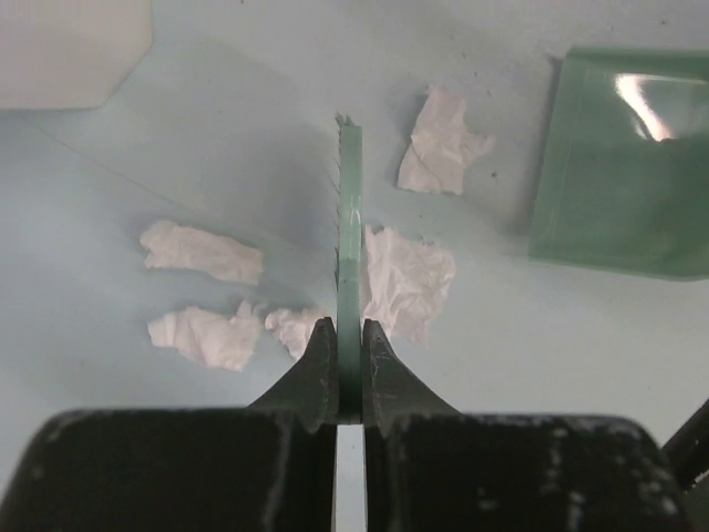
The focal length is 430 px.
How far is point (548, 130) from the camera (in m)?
0.305
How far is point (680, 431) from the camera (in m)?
0.358
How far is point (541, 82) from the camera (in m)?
0.298
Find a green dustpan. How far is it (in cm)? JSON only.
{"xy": [624, 194], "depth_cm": 31.2}
